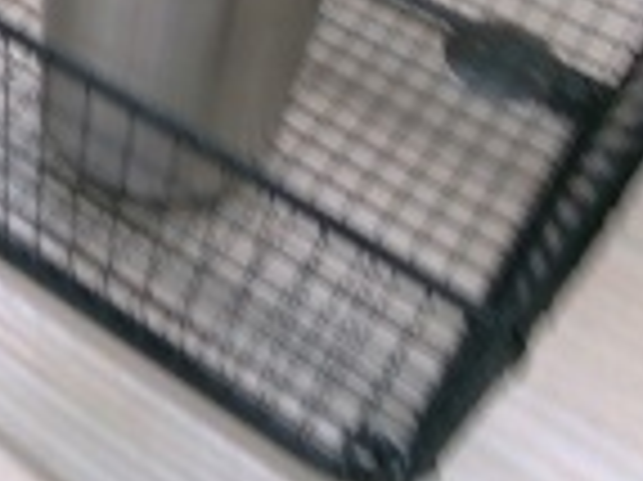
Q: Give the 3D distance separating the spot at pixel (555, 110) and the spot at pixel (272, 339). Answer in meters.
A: 0.166 m
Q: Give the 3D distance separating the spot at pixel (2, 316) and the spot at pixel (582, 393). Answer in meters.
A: 0.180 m
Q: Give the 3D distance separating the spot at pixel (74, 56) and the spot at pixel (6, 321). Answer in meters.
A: 0.084 m
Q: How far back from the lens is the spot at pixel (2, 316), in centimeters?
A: 29.4 cm
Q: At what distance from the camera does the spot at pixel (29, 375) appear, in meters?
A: 0.286 m
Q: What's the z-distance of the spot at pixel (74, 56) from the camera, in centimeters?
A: 28.4 cm
